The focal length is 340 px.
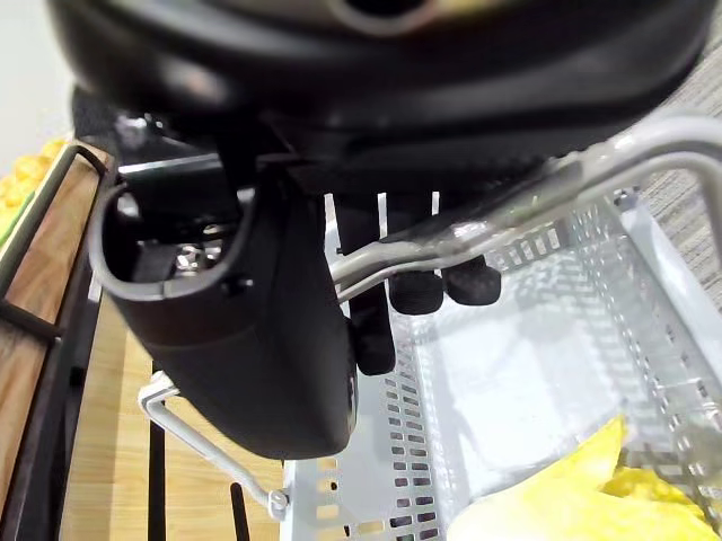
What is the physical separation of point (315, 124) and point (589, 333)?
0.333m

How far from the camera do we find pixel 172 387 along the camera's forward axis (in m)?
0.174

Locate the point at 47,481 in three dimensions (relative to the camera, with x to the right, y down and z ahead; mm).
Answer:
(-245, 158, 256)

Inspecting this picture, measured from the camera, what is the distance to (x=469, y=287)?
4.74 inches

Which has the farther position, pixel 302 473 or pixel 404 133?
pixel 302 473

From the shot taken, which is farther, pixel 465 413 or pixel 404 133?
pixel 465 413

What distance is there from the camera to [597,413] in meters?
0.284

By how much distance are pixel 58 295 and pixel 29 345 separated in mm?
76

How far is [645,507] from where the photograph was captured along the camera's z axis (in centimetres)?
20.5

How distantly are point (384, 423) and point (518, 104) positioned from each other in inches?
12.77

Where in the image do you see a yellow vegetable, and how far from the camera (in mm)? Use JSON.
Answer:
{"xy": [587, 496], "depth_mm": 233}

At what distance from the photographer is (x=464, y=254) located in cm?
7.8

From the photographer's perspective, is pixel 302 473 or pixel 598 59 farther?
pixel 302 473

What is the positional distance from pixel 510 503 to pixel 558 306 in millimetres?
176

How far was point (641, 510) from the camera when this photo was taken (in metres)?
0.206

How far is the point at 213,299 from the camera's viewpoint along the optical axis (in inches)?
2.01

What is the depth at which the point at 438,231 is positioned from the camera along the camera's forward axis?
7.7cm

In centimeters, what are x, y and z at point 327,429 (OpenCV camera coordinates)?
(-1.0, 3.7, 8.3)
